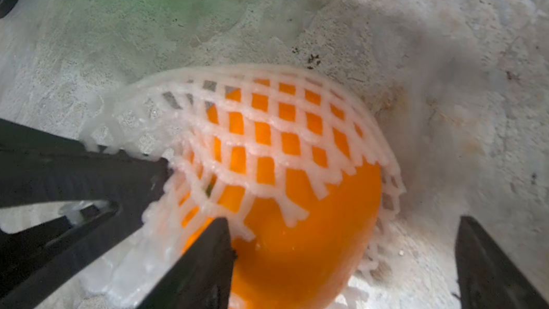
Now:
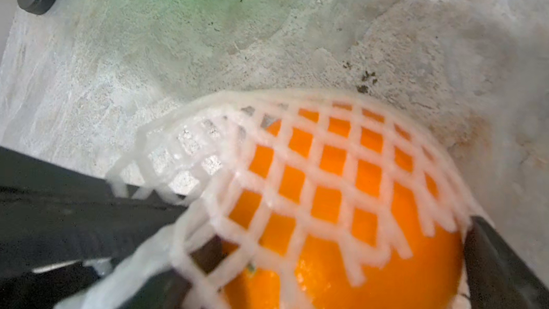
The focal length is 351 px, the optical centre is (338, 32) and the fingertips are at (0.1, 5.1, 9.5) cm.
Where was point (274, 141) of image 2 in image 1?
[239, 105]
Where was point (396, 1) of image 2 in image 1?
out of view
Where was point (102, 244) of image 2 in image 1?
[77, 186]
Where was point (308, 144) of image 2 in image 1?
[265, 104]
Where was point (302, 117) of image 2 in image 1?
[257, 84]
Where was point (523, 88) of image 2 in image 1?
[431, 60]
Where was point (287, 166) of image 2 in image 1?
[254, 122]
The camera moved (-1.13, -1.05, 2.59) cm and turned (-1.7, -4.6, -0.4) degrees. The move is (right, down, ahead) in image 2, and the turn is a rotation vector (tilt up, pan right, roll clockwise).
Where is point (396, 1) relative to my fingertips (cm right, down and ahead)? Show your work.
Match in image 1: out of view, so can't triangulate
Depth ≈ 14.9 cm
Right of the camera = (x - centre x) * depth / focal length = (396 - 338) * 14.9 / 351 = 2.5 cm
Down from the camera = (y - centre y) * depth / focal length = (1 - 32) * 14.9 / 351 = -1.3 cm
From the fingertips = (right, down, depth) - fingertips = (2.5, -1.3, 14.9) - (0.1, 5.1, 9.5) = (2.4, -6.4, 5.4) cm
Would the fingertips close on that exact spot? no
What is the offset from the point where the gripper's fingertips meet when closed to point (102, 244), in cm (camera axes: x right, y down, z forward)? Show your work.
Match in image 1: (77, 186)
Lens distortion: small
With the camera's turn undone = (77, 186) rotated by (1.7, 4.6, 0.4) degrees = (120, 164)
Parallax in y = 164 - 244 = -80 px
Pixels from centre = 164 - 32 = 132 px
Depth = (focal length * move down - pixels from centre * move ahead) / parallax = (351 * (-1.05) - 132 * 2.59) / (-80) = (-368.55 - 341.88) / (-80) = -710.43 / (-80) = 8.9 cm
Right of the camera ≈ -6.0 cm
Down from the camera ≈ 5.0 cm
From the fingertips = (right, down, depth) - fingertips = (-6.0, 5.0, 8.9) - (0.1, 5.1, 9.5) = (-6.1, -0.1, -0.6) cm
Would the fingertips close on that exact spot? no
